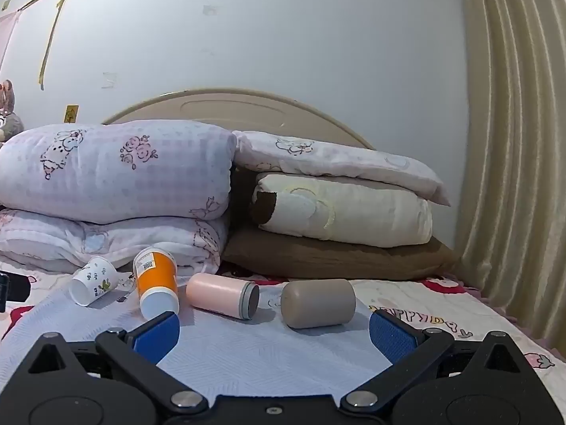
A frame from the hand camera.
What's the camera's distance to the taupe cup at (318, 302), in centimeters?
Looks like 43.3cm.
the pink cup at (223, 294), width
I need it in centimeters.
Around 6.1cm across.
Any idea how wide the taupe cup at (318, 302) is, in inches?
Roughly 2.8in.
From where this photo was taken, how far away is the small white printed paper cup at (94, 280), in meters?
I'd say 0.427m.
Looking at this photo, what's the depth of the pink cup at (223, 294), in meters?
Estimated at 0.450m.
